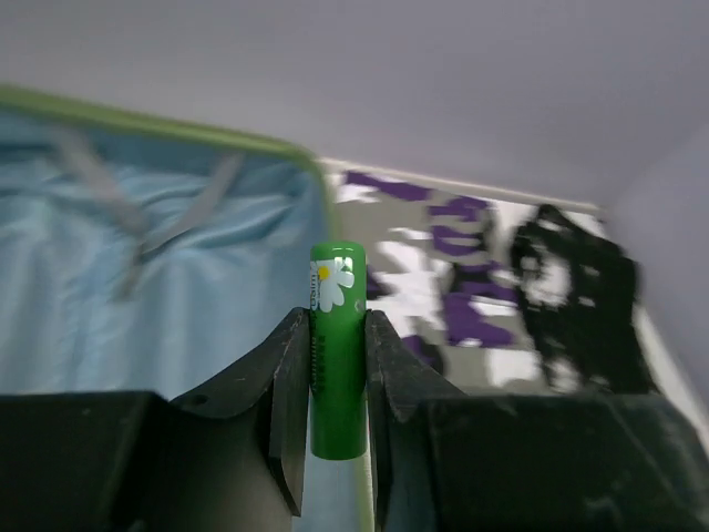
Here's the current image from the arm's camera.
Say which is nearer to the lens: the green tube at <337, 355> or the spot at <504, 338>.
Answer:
Should be the green tube at <337, 355>.
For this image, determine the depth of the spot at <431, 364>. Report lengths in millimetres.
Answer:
Roughly 448 millimetres from the viewpoint.
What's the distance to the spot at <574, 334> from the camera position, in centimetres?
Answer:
That's 57 centimetres.
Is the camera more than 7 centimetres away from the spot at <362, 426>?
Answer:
yes
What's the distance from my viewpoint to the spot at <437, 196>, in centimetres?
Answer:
60 centimetres or so.
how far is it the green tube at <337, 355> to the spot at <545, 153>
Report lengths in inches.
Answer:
27 inches
